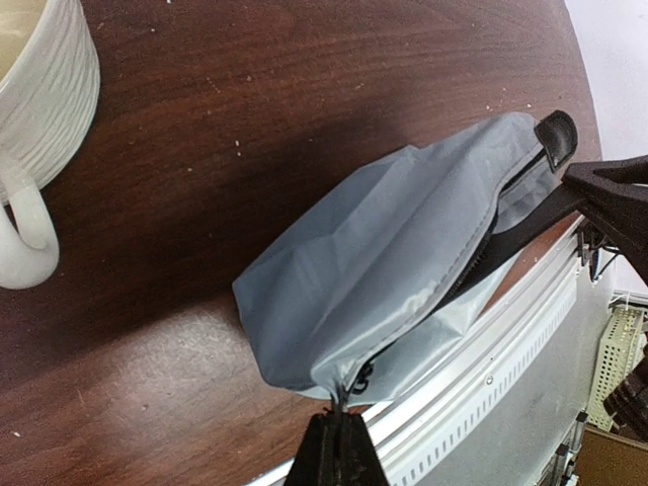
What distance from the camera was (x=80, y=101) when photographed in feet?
0.323

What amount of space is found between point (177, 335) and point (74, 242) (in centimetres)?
7.0

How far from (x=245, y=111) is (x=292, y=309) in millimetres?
111

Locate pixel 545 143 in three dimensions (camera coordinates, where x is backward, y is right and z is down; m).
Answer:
(-0.166, 0.124, -0.064)

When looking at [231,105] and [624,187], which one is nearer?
[624,187]

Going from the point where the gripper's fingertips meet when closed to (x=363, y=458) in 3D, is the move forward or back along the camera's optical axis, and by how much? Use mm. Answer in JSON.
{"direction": "back", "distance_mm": 25}

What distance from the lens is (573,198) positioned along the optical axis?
0.462 ft

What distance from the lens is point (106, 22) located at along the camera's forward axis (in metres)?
0.120

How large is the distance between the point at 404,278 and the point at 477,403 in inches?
11.24

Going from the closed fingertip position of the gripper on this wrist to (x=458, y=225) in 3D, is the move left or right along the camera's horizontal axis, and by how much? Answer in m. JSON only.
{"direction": "right", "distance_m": 0.045}

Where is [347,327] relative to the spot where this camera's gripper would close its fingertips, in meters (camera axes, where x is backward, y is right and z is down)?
(-0.007, 0.003, -0.031)

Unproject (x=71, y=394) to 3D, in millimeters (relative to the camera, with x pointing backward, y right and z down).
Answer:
(-129, -134, 72)

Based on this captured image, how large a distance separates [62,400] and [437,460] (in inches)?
12.71

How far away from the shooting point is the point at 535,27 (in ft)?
1.161

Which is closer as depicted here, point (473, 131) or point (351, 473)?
point (351, 473)

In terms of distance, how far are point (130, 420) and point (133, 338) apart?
48mm

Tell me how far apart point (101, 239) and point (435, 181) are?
0.499 feet

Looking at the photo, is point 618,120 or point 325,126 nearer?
point 325,126

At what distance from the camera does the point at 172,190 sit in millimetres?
153

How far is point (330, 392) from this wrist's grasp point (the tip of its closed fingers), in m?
0.012

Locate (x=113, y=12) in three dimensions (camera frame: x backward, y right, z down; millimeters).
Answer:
(-121, -113, -124)

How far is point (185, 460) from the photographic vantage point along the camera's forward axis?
0.535 ft

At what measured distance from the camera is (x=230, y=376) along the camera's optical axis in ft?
0.578

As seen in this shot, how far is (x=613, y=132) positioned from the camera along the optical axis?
516mm

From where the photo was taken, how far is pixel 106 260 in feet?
0.452

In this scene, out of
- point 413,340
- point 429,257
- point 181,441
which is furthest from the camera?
point 181,441

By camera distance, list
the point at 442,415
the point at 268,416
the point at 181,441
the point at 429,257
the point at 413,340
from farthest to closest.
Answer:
the point at 442,415 → the point at 268,416 → the point at 181,441 → the point at 413,340 → the point at 429,257
